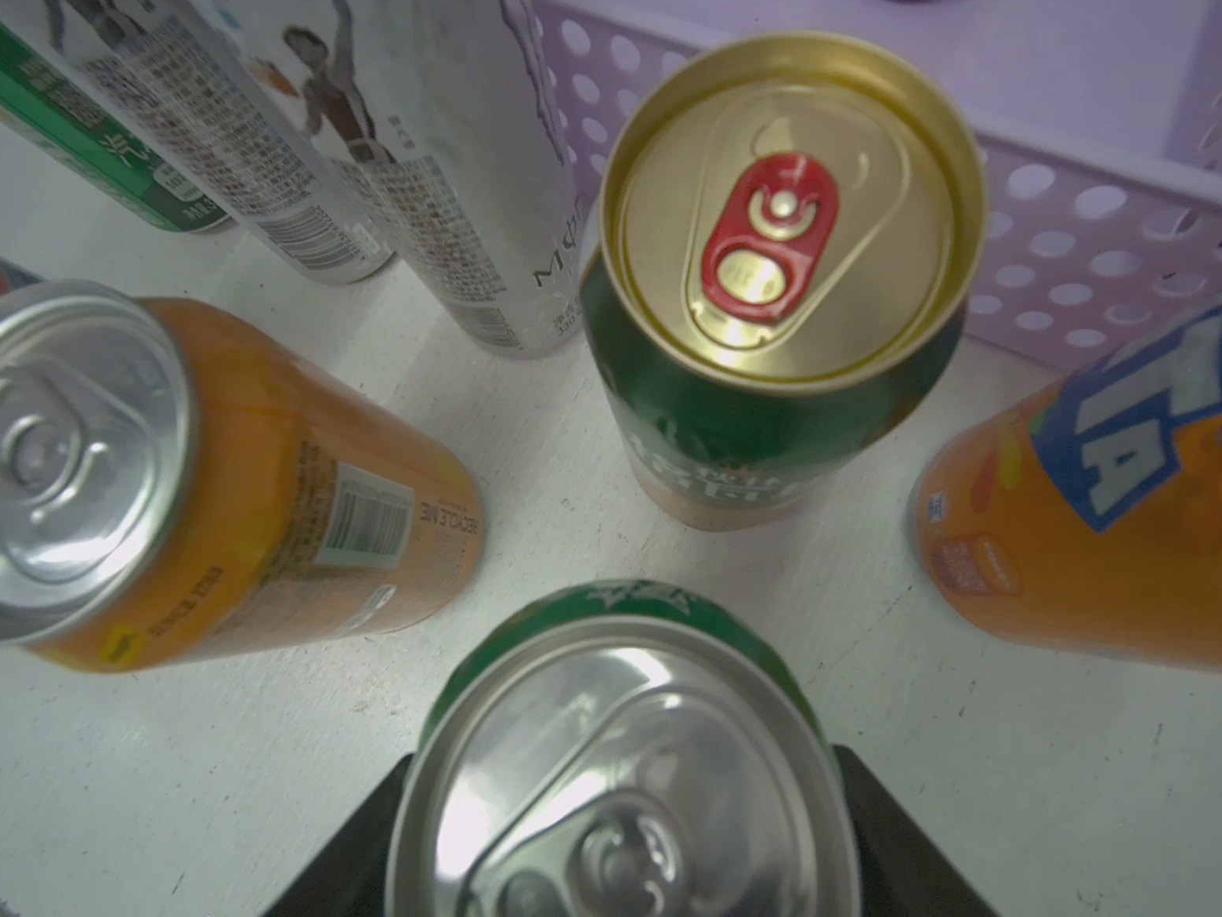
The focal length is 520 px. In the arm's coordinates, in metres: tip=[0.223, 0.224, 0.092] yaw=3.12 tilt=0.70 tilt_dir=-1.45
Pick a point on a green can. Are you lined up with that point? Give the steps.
Green can: at (616, 709)
Going straight down, the gripper lands at: (599, 769)
Error right in the picture ≈ 0.006 m
Error up in the picture ≈ 0.015 m
Picture right, in the arm's axes = (cos(yaw), sin(yaw)) = (cos(3.12), sin(3.12)) = (-1.000, 0.022)
Picture up, in the arm's axes = (-sin(yaw), cos(yaw)) = (-0.022, -1.000)
Move = error right * picture right + error up * picture up = 0.006 * (-1.000, 0.022) + 0.015 * (-0.022, -1.000) = (-0.006, -0.015) m
New position = tip + move = (0.223, 0.224) + (-0.006, -0.015) = (0.217, 0.209) m
Distance to move = sqrt((-0.006)^2 + (-0.015)^2) = 0.016 m
Lined up (within 0.02 m)? 0.016 < 0.02, so yes
